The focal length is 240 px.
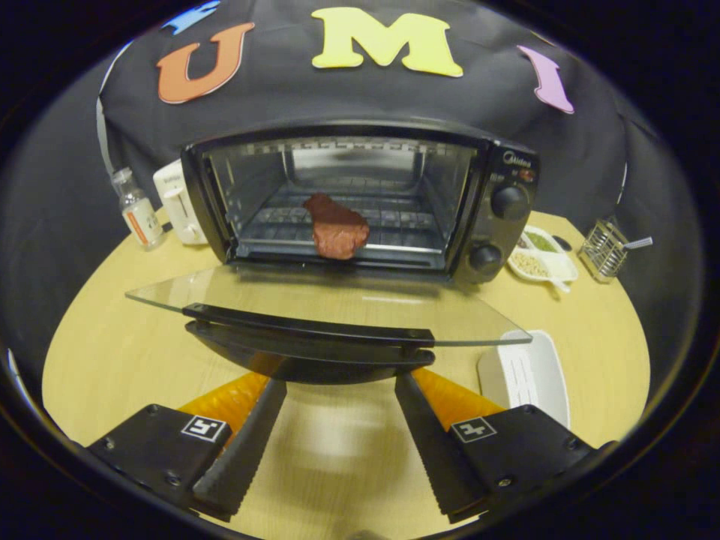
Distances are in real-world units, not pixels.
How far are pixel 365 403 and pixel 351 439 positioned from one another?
41 mm

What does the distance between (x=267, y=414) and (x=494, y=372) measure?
0.182 meters

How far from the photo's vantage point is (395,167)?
391 millimetres

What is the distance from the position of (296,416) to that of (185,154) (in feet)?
0.989

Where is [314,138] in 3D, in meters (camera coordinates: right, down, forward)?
(-0.035, -0.123, 0.165)

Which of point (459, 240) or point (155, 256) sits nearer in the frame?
point (459, 240)

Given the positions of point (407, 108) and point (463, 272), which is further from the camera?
point (407, 108)

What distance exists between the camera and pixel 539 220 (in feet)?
1.463

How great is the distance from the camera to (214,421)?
6.1cm

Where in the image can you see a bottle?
[136, 209]

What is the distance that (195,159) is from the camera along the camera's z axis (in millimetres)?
172

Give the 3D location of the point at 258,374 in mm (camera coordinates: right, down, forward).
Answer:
(-58, 70, 119)

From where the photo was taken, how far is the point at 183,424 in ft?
0.167

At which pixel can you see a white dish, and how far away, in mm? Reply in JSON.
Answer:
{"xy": [529, 372], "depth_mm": 155}

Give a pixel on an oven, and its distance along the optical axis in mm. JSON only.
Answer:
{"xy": [356, 199], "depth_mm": 384}

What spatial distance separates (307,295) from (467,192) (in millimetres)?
216

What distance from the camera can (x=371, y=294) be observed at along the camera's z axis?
0.927ft

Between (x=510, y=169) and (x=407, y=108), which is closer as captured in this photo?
(x=510, y=169)

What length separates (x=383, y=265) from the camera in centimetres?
26.8

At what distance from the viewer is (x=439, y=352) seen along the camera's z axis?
21.8 cm

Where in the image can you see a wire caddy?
[604, 248]
